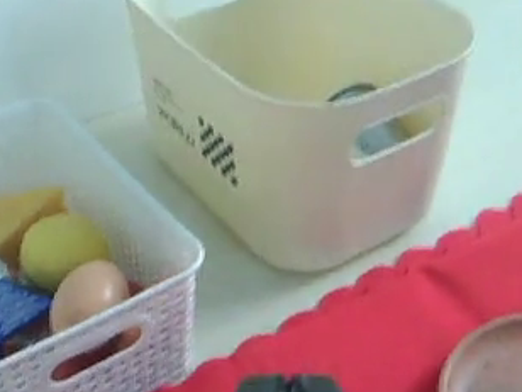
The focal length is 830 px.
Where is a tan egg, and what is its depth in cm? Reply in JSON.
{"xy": [94, 285], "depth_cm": 46.8}
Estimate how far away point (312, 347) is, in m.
0.520
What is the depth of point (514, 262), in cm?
58.1
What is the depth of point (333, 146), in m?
0.497
